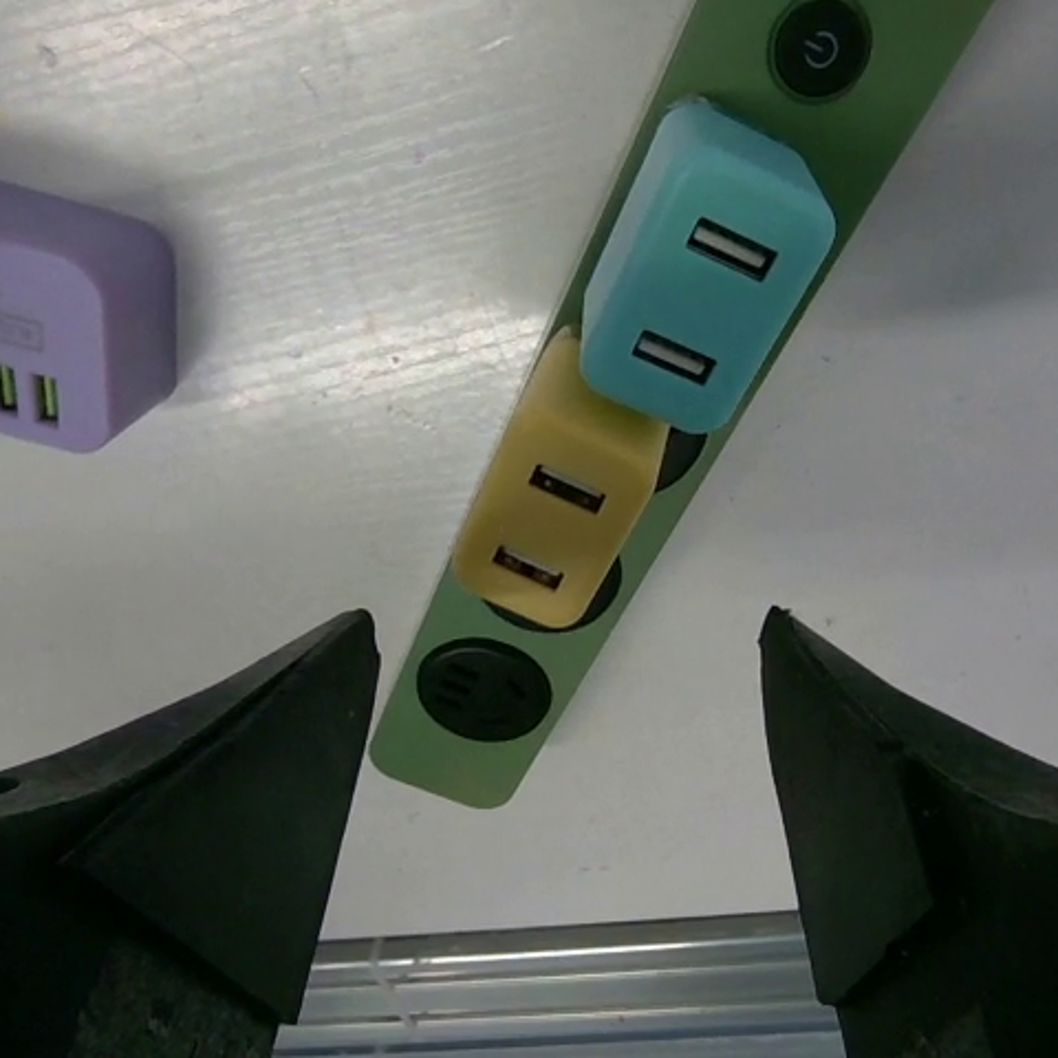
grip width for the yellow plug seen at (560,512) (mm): 26
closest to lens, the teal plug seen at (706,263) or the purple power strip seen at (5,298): teal plug
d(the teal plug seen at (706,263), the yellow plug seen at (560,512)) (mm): 48
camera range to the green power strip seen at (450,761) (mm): 254
